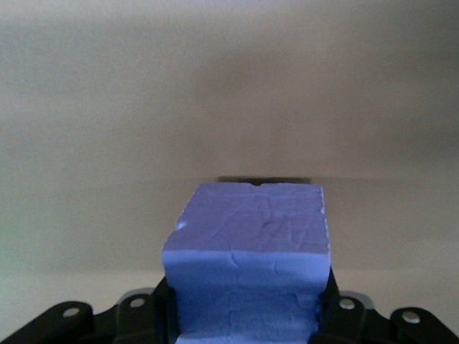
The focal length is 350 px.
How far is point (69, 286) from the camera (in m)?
0.222
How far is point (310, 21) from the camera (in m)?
0.140
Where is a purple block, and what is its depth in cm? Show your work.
Location: (245, 255)
Edges: (166, 272), (328, 271)
Size in the image = √((328 - 166)² + (272 - 271)²) = 162 px
True size ≈ 5.6 cm
Distance from the camera = focal length × true size / size in the image = 350 × 5.6 / 162 = 12.1 cm
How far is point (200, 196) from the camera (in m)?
0.151
